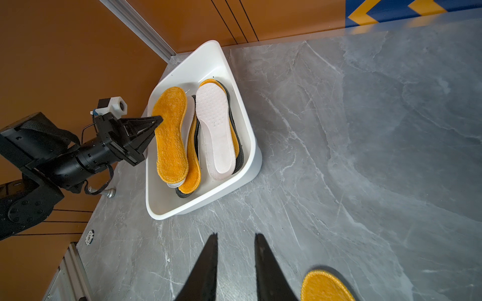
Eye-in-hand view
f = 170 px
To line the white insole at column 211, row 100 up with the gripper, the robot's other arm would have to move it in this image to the right.
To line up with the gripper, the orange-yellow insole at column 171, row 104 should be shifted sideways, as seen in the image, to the right.
